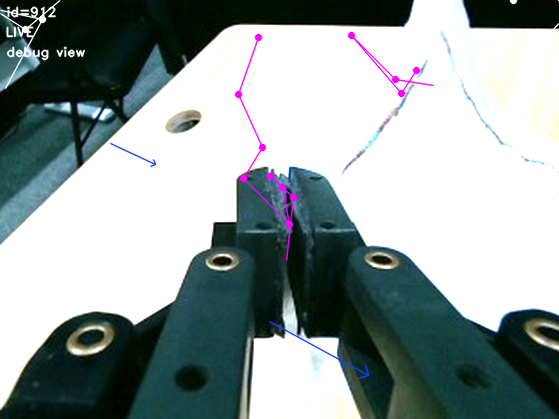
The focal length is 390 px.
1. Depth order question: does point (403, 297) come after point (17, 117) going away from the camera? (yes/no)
No.
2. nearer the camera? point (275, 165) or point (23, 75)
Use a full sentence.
Between point (275, 165) and point (23, 75), the one closer to the camera is point (275, 165).
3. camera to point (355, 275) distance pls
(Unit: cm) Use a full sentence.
The camera is separated from point (355, 275) by 7.3 cm.
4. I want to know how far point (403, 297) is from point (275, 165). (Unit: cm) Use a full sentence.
The direct distance between point (403, 297) and point (275, 165) works out to 34.4 cm.
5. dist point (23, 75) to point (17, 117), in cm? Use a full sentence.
In the real scene, point (23, 75) and point (17, 117) are separated by 29.6 cm, point to point.
